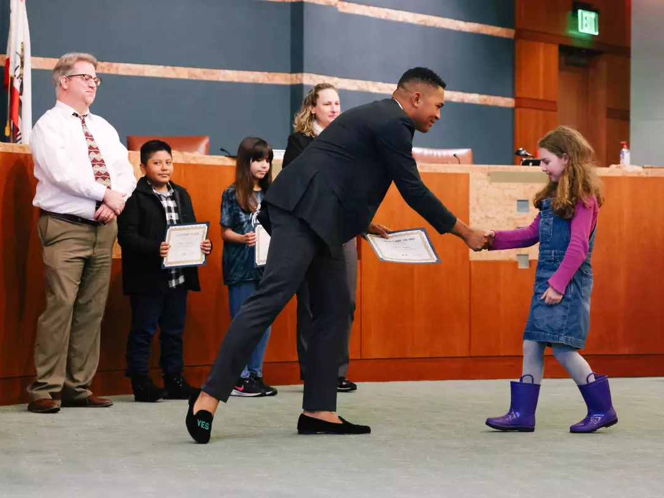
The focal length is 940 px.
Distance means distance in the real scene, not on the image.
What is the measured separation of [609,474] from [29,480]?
1662 millimetres

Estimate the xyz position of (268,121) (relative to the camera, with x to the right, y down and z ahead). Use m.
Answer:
(-0.60, -1.20, 8.90)

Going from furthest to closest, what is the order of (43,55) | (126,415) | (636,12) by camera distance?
(636,12) > (43,55) > (126,415)

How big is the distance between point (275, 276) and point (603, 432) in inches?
55.3

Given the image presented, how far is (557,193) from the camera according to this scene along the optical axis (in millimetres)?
3603

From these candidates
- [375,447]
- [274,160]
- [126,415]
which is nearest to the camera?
[375,447]

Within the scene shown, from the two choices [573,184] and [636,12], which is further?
[636,12]

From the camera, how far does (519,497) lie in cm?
244

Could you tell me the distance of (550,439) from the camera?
339 centimetres

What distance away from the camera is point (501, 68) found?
10.4 meters

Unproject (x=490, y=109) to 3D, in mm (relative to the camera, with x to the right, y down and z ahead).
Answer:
(1726, -1519, 10250)

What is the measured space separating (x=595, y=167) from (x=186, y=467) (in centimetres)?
212

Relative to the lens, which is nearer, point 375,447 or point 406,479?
point 406,479

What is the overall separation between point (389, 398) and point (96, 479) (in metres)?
2.09

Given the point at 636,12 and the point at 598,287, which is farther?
the point at 636,12

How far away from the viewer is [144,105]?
330 inches

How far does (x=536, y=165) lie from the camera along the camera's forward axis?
560cm

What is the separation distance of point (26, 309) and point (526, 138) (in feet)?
23.7

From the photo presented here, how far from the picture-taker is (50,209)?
410 centimetres

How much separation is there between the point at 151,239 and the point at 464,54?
21.1 ft

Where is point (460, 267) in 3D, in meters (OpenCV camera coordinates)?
(0.72, 0.10, 5.28)

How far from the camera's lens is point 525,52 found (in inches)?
412

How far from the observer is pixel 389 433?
137 inches
